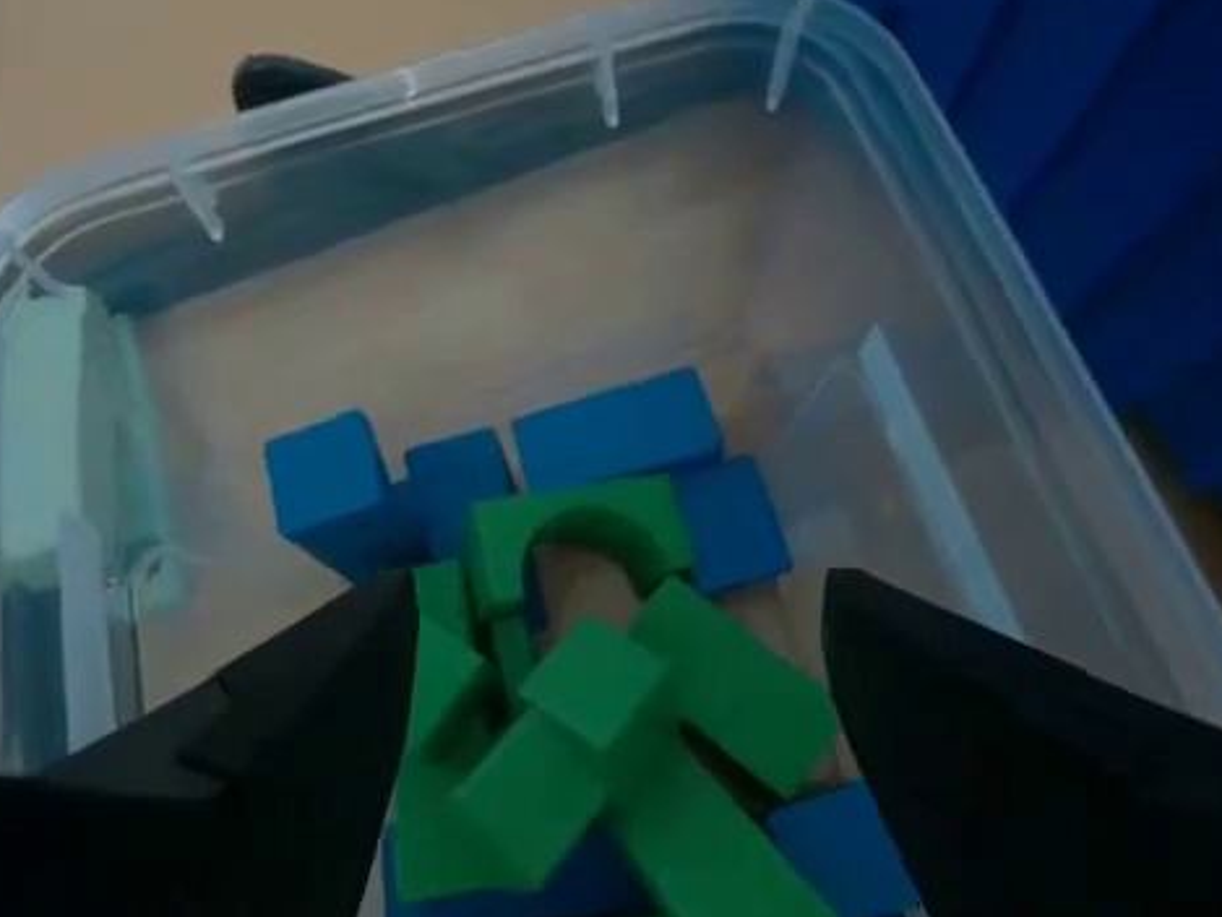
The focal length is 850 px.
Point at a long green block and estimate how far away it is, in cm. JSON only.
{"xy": [530, 795], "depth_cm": 20.3}
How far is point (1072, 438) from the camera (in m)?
0.12
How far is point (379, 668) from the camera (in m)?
0.09
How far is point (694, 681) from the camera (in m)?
0.23
